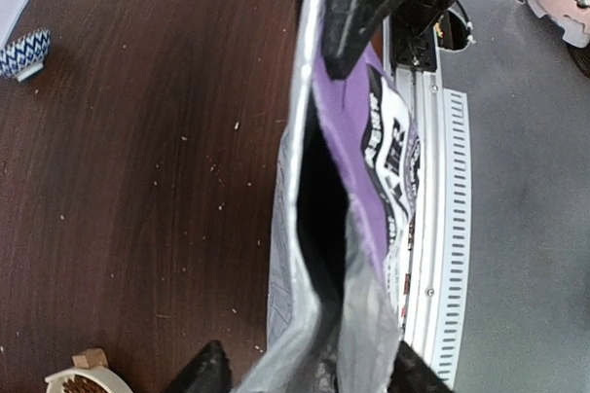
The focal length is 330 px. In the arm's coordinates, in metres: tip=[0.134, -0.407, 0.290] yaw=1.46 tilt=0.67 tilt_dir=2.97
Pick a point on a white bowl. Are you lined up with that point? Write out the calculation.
White bowl: at (102, 375)
Going straight down, the gripper lands at: (295, 294)
Offset right in the picture ≈ -0.228 m
Offset up in the picture ≈ -0.115 m
Picture right, in the arm's axes = (cos(yaw), sin(yaw)) = (cos(1.46), sin(1.46)) = (0.111, 0.994)
Picture up, in the arm's axes = (-sin(yaw), cos(yaw)) = (-0.994, 0.111)
Move = offset right × picture right + offset up × picture up = -0.228 × (0.111, 0.994) + (-0.115) × (-0.994, 0.111) = (0.089, -0.239) m
Target = tip + move = (0.134, -0.407) + (0.089, -0.239) = (0.223, -0.646) m
Distance to move = √(0.089² + (-0.239)²) = 0.255 m
Lined up (within 0.02 m)? 0.255 ≥ 0.02, so no
